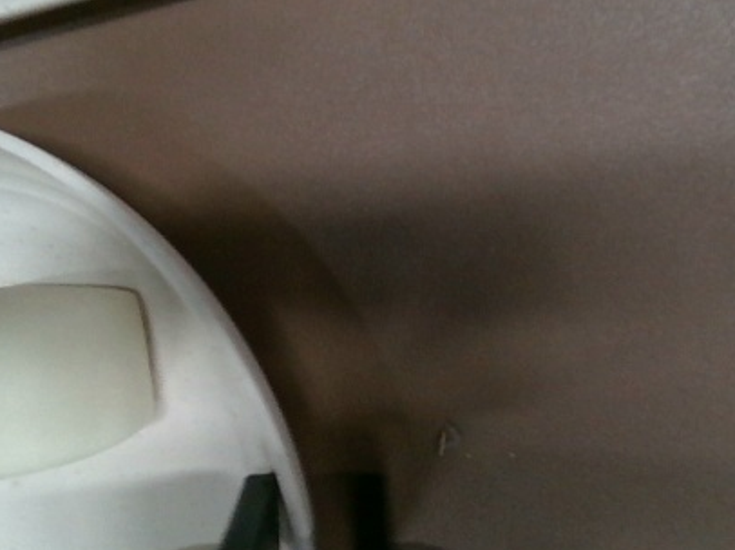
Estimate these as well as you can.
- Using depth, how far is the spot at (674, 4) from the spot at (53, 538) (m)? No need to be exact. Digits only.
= 0.20
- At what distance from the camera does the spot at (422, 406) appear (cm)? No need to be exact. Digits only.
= 15
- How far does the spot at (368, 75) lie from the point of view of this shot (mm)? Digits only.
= 139
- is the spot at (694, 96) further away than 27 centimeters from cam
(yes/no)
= no
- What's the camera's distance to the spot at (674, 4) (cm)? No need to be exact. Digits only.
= 12
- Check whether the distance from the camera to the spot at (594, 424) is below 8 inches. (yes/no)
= yes
